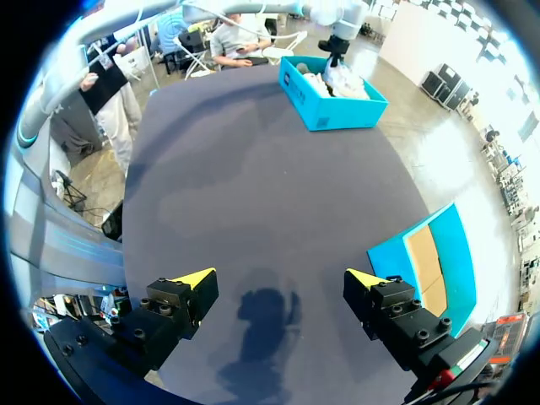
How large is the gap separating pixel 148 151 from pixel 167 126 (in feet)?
0.398

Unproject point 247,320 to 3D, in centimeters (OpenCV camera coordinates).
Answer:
(-7.5, 24.7, 32.7)

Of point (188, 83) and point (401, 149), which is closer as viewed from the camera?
point (188, 83)

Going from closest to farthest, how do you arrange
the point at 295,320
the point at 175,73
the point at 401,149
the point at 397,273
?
1. the point at 397,273
2. the point at 295,320
3. the point at 401,149
4. the point at 175,73

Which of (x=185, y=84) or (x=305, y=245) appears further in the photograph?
(x=185, y=84)

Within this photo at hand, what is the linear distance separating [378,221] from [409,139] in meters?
2.287

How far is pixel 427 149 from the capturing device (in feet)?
6.134

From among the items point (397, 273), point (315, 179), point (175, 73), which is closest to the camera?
point (397, 273)

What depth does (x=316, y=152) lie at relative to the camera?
0.515 m

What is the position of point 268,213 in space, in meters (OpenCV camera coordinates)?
(-0.032, 0.013, 0.427)

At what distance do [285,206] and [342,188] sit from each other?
17.3 centimetres

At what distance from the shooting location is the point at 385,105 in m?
0.489

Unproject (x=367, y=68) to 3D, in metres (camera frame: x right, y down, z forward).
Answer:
(1.940, -3.148, 2.753)

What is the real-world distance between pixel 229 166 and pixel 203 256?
24.6cm

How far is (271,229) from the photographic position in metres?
0.412

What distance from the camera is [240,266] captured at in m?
0.373

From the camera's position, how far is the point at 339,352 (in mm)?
308

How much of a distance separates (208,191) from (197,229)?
3.98 inches

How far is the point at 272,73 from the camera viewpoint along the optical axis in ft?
2.294

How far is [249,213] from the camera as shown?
42.1cm

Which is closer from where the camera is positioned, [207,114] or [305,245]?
[305,245]

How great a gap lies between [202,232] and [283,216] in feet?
0.651

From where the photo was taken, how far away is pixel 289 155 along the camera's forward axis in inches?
19.63
